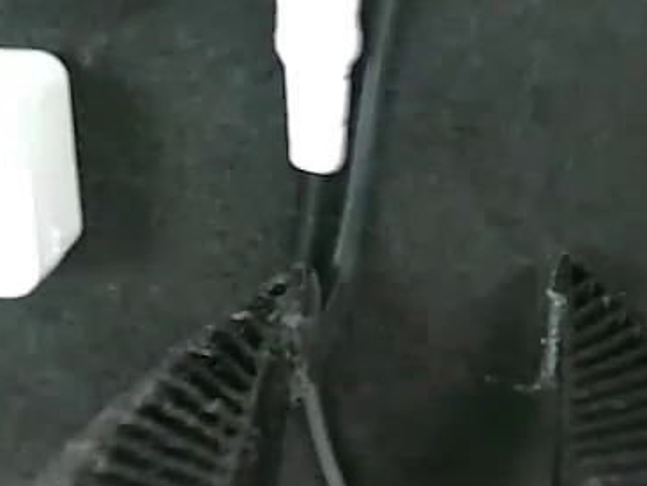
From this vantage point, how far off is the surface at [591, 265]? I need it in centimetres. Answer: 13 centimetres
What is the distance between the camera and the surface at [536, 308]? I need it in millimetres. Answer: 136 millimetres
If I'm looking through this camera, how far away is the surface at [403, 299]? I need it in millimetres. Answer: 135 millimetres
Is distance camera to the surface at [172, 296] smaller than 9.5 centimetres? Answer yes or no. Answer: No
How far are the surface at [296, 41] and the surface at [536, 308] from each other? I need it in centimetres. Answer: 7 centimetres
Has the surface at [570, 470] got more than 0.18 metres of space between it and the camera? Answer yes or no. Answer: No
